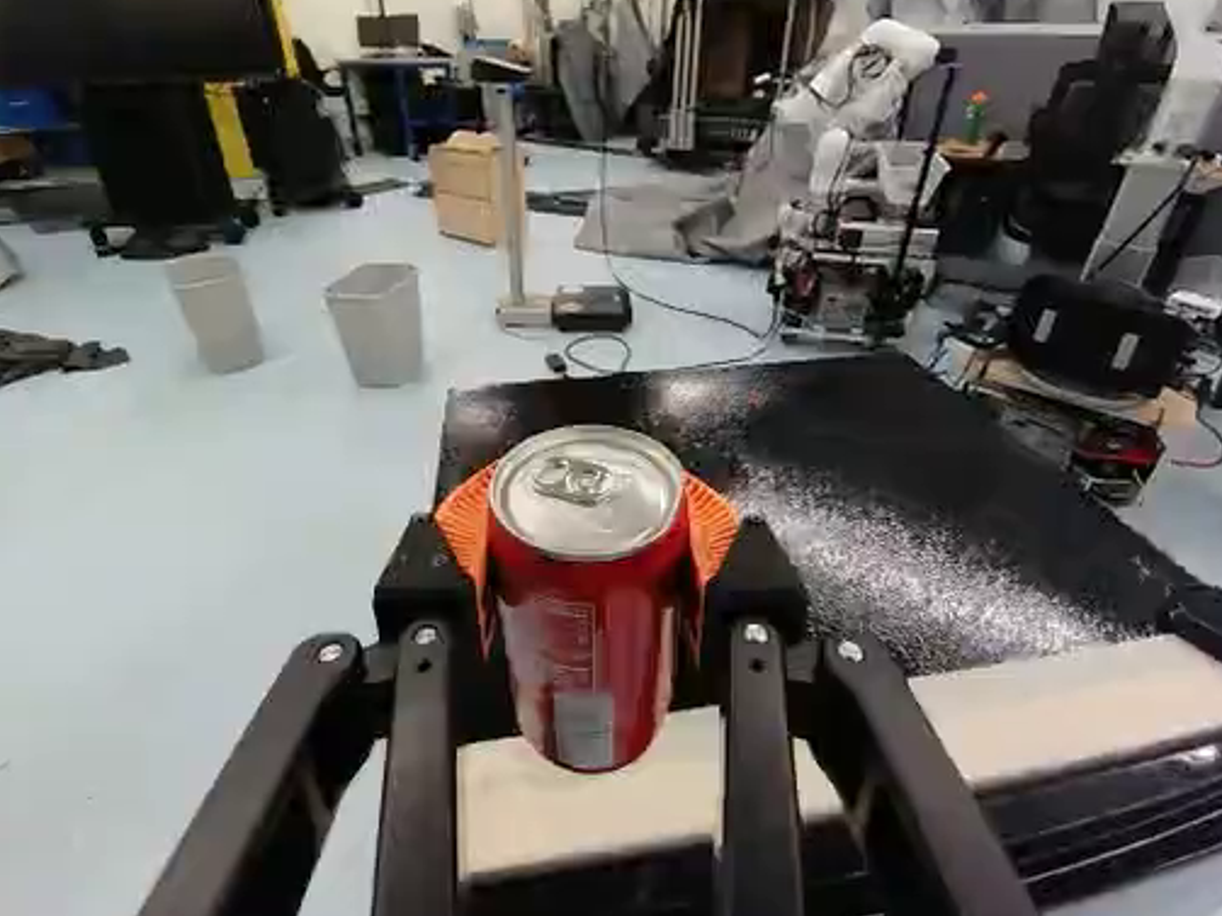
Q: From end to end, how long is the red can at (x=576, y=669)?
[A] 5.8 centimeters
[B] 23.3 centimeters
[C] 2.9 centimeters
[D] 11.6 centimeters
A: D
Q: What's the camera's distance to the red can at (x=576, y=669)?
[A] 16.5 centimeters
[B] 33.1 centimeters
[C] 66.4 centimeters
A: A
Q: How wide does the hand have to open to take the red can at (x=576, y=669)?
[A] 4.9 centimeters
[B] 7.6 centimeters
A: A
